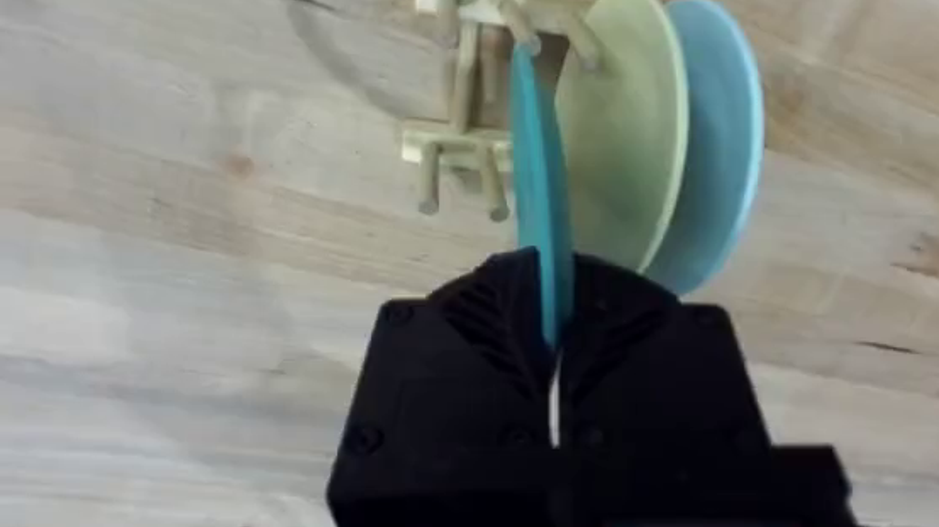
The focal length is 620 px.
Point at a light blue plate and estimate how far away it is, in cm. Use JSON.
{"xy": [722, 163], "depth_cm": 20.7}
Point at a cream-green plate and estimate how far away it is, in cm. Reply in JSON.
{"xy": [621, 102], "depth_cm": 22.4}
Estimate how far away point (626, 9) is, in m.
0.23
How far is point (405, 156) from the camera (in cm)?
29.4
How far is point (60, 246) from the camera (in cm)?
29.8
